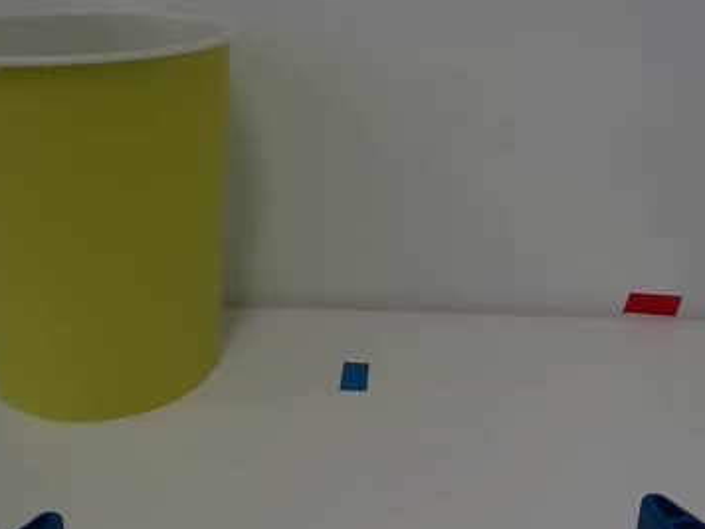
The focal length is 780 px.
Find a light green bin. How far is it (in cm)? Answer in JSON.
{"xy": [80, 220], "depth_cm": 42.8}
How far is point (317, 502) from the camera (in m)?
0.422
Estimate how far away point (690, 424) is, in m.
0.473
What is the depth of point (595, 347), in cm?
56.5
